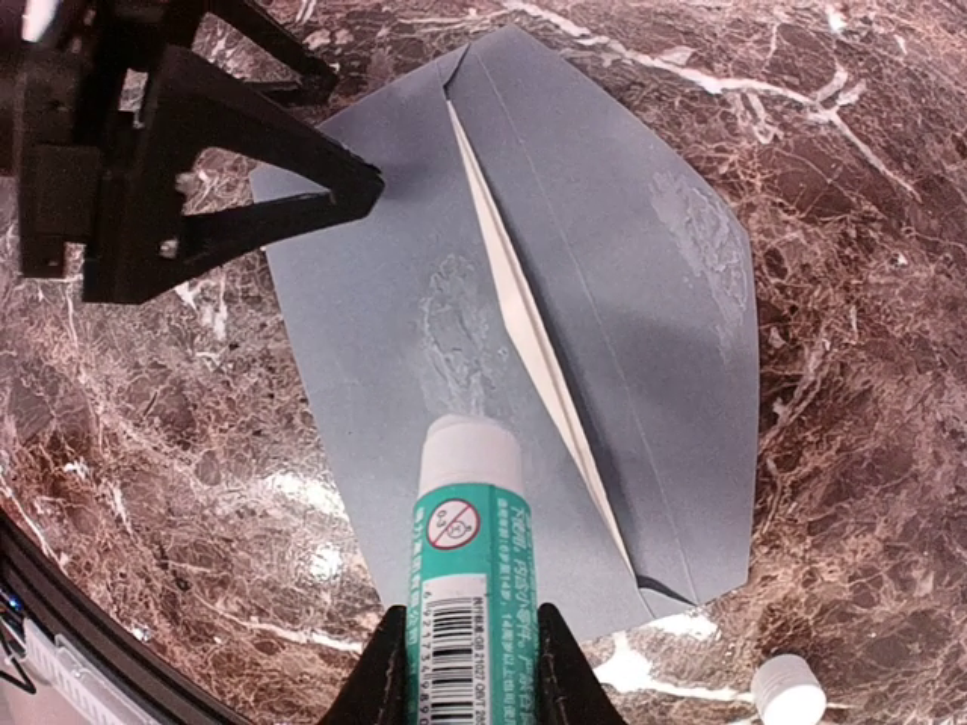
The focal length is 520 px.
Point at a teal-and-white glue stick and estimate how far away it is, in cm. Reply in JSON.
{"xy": [472, 618], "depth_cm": 7.0}
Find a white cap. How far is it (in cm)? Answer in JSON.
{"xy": [787, 694], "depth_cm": 12.3}
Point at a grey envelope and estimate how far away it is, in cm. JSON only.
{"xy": [632, 252], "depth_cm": 16.1}
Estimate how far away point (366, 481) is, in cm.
18.6
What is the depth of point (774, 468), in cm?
14.8
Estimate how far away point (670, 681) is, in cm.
15.4
